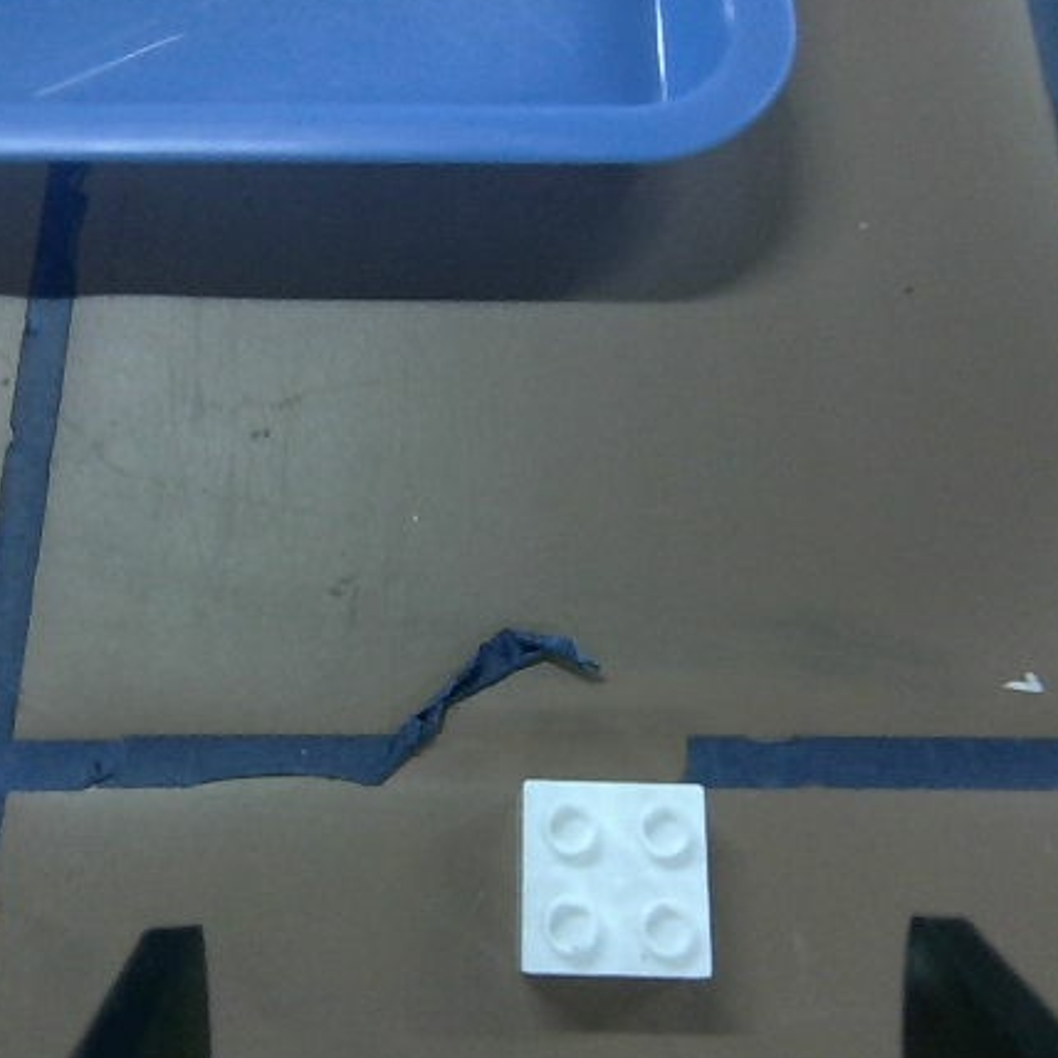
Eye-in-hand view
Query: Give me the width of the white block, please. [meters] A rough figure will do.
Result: 0.03 m
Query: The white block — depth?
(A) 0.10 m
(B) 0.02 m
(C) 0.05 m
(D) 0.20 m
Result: D
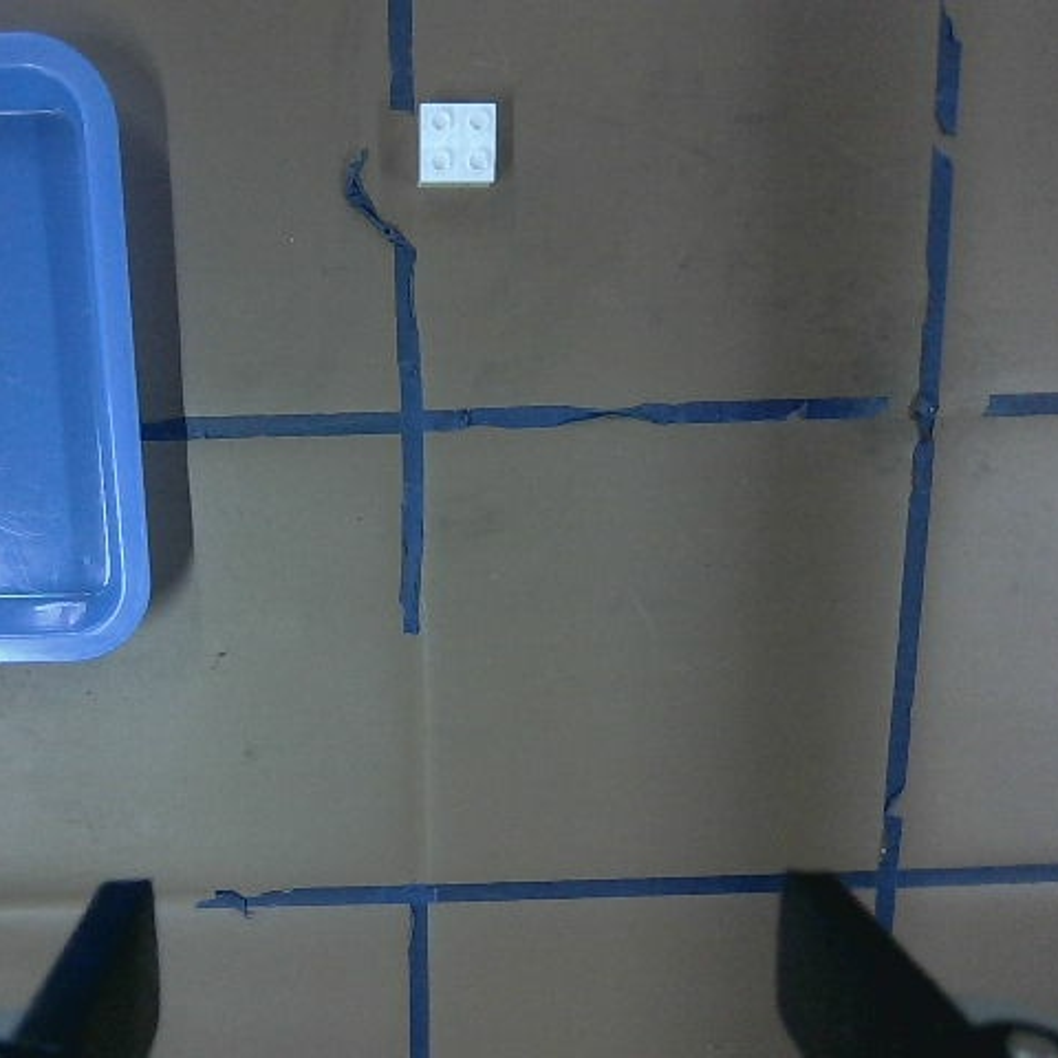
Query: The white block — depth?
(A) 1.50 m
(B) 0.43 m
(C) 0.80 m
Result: B
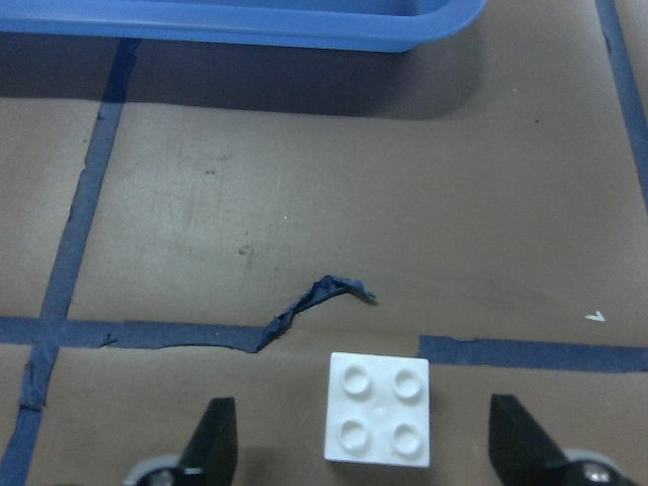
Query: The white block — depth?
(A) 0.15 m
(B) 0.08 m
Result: A
